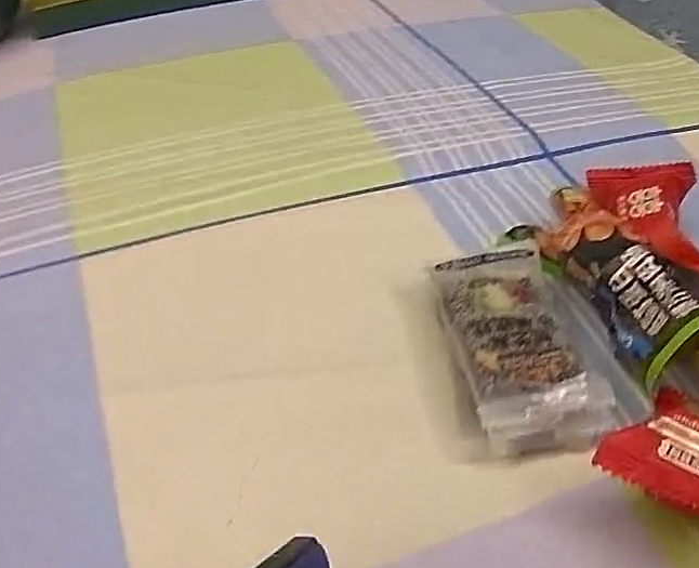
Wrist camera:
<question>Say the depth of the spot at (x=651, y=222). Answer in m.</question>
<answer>Roughly 0.296 m from the viewpoint.</answer>
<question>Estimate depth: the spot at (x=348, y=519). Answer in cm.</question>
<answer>Roughly 22.6 cm from the viewpoint.</answer>
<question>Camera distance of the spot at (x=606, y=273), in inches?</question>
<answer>I'd say 10.6 in.</answer>
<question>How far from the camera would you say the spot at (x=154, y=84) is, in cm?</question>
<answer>It's 44.1 cm away.</answer>
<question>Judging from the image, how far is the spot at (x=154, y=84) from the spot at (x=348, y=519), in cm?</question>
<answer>~30.1 cm</answer>
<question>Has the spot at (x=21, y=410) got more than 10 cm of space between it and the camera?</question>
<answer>yep</answer>
